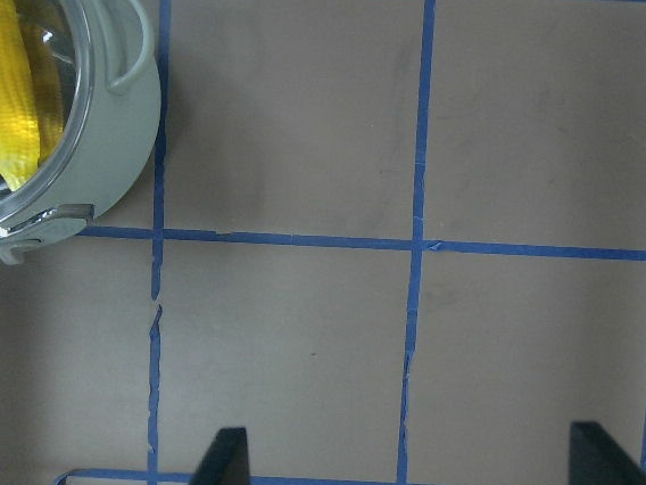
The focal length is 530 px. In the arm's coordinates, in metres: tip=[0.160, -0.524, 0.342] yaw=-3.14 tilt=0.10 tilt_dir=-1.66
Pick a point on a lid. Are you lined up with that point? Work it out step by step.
Lid: pixel (39, 80)
Spot straight below the gripper: (379, 304)
Gap right in the picture ≈ -0.279 m
Gap up in the picture ≈ 0.198 m
Picture right, in the arm's axes = (cos(yaw), sin(yaw)) = (cos(-3.14), sin(-3.14)) = (-1.000, -0.002)
Picture up, in the arm's axes = (-sin(yaw), cos(yaw)) = (0.002, -1.000)
Move = gap right × picture right + gap up × picture up = -0.279 × (-1.000, -0.002) + 0.198 × (0.002, -1.000) = (0.279, -0.197) m
New position = tip + move = (0.160, -0.524) + (0.279, -0.197) = (0.439, -0.721) m
Length of the move = √(0.279² + (-0.197)²) = 0.342 m
Lined up (within 0.02 m)? 0.342 ≥ 0.02, so no
